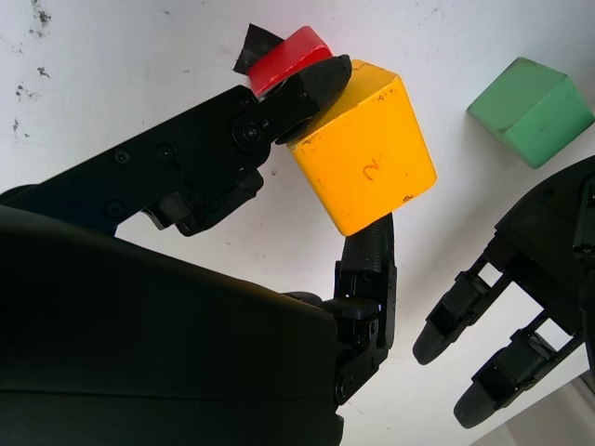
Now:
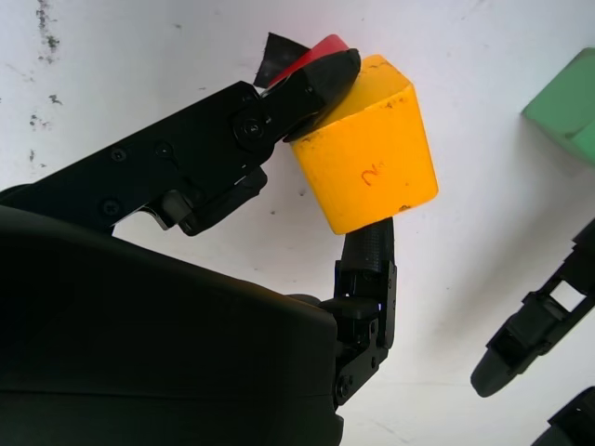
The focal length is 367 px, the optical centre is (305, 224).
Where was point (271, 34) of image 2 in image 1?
[251, 26]
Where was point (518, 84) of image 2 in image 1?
[464, 84]
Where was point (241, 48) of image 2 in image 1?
[223, 37]
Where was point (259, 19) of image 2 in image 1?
[241, 12]
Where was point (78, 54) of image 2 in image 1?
[69, 31]
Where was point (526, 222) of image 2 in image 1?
[470, 207]
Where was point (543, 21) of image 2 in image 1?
[484, 32]
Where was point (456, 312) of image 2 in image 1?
[409, 288]
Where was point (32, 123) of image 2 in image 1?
[18, 93]
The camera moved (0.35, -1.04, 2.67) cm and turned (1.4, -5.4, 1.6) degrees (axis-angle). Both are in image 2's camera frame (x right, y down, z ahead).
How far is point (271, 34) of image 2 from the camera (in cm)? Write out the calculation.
In image 1: (251, 26)
Lens distortion: small
With the camera's turn undone = (251, 26) rotated by (-1.4, 5.4, -1.6) degrees = (281, 40)
Parallax in x = 281 - 271 = 10 px
Pixels from centre = 281 - 305 = -24 px
Depth = (focal length · move right - pixels from centre · move ahead) / parallax = (367 · 0.35 - (-24) · 2.67) / 10 = (128.45 - (-64.08)) / 10 = 192.53 / 10 = 19.3 cm
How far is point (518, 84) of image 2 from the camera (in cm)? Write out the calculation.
In image 1: (464, 84)
Lens distortion: small
With the camera's turn undone = (464, 84) rotated by (-1.4, 5.4, -1.6) degrees = (501, 83)
Parallax in x = 501 - 518 = -17 px
Pixels from centre = 501 - 305 = 196 px
Depth = (focal length · move right - pixels from centre · move ahead) / parallax = (367 · 0.35 - 196 · 2.67) / (-17) = (128.45 - 523.32) / (-17) = -394.87 / (-17) = 23.2 cm
